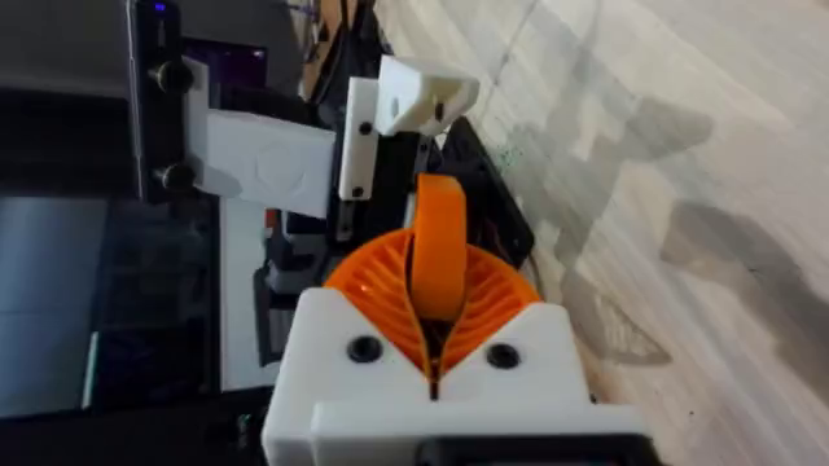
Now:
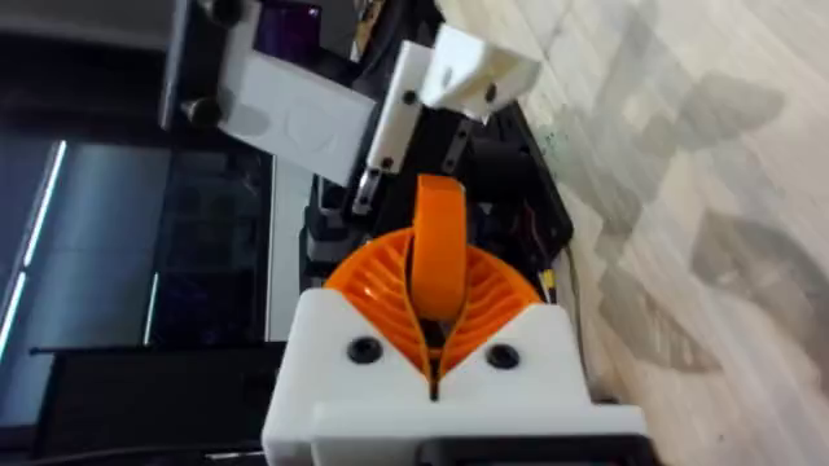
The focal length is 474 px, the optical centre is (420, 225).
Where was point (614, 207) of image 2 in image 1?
[570, 215]
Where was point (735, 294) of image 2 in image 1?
[689, 281]
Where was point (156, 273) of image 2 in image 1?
[94, 333]
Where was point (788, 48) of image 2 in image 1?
[710, 60]
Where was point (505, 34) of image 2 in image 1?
[455, 64]
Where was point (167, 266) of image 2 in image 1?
[107, 323]
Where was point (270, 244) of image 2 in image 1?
[220, 291]
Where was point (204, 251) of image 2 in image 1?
[148, 304]
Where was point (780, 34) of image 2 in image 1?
[702, 48]
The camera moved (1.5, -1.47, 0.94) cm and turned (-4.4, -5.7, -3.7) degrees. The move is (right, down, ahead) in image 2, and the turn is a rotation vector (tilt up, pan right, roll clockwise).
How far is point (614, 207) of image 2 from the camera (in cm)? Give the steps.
In image 1: (570, 215)
Lens distortion: small
Without the rotation = (570, 215) rotated by (4.4, 5.7, 3.7) degrees = (626, 189)
Disparity in y = 189 - 207 = -18 px
Pixels from centre = 189 - 225 = -36 px
Depth = (focal length × move down - pixels from centre × move ahead) / disparity = (474 × (-1.47) - (-36) × 0.94) / (-18) = (-696.78 - (-33.84)) / (-18) = -662.94 / (-18) = 36.8 cm
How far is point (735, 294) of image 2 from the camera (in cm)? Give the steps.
In image 1: (689, 281)
Lens distortion: small
Without the rotation = (689, 281) rotated by (4.4, 5.7, 3.7) degrees = (749, 267)
Disparity in y = 267 - 294 = -27 px
Pixels from centre = 267 - 225 = 42 px
Depth = (focal length × move down - pixels from centre × move ahead) / disparity = (474 × (-1.47) - 42 × 0.94) / (-27) = (-696.78 - 39.48) / (-27) = -736.26 / (-27) = 27.3 cm
